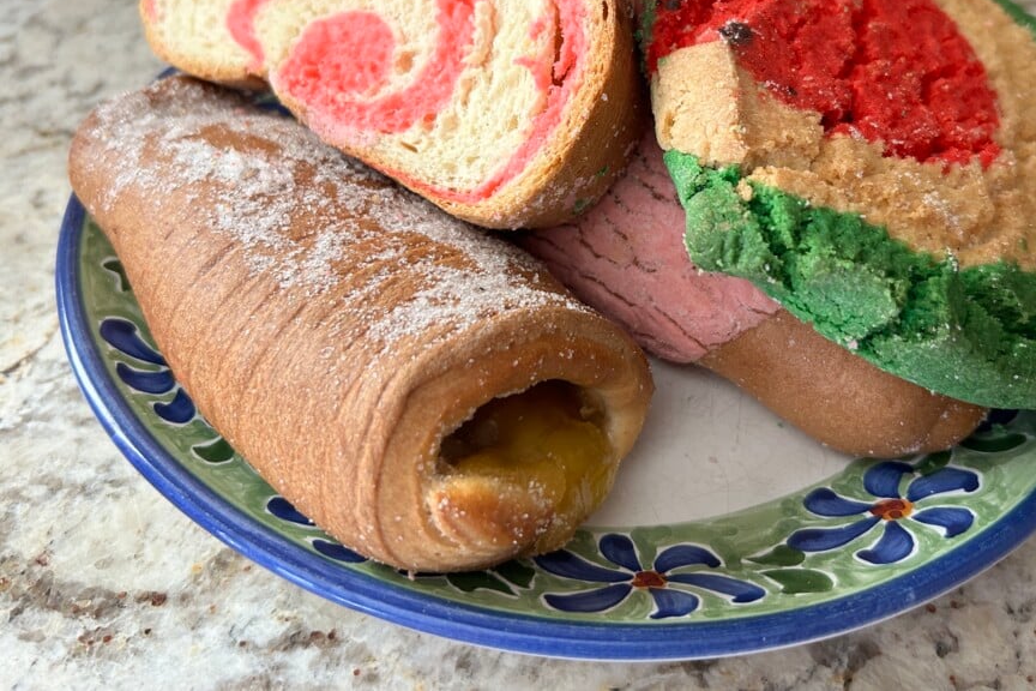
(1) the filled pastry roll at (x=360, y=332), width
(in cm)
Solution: 6.6 centimetres
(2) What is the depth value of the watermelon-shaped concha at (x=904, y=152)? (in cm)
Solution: 37.2 centimetres
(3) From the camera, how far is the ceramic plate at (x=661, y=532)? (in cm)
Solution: 36.9 centimetres
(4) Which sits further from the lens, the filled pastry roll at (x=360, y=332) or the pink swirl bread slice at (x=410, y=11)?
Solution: The pink swirl bread slice
